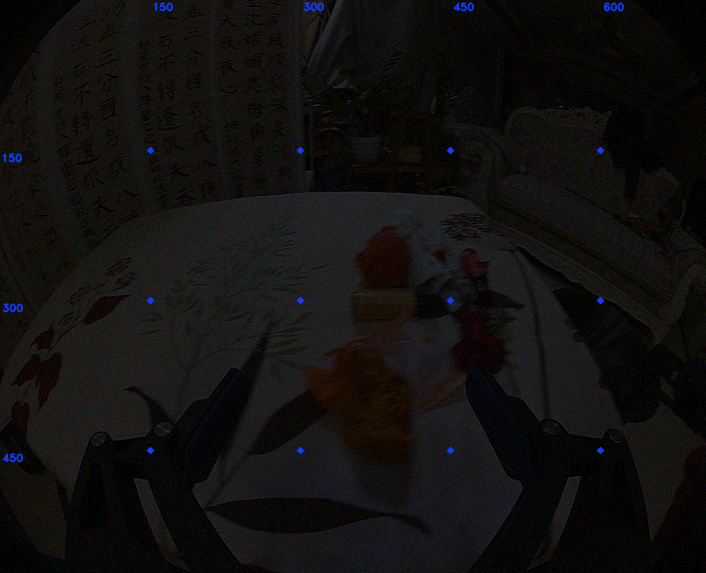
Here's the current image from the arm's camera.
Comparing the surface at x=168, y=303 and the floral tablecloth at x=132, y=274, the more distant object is the floral tablecloth at x=132, y=274.
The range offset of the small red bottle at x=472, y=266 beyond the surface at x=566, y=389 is 10.1 centimetres.
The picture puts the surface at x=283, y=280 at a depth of 27.5 centimetres.
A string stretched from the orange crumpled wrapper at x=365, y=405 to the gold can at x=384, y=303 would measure 9.4 centimetres.
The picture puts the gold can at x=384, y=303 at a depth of 22.1 centimetres.
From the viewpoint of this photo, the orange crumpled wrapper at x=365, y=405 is 14.7 centimetres away.
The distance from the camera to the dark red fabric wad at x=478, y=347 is 18.0 centimetres.
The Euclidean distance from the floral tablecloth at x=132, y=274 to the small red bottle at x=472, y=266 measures 44.5 centimetres.
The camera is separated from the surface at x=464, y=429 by 15.4 centimetres.
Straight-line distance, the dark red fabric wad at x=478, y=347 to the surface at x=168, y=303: 30.0 centimetres.
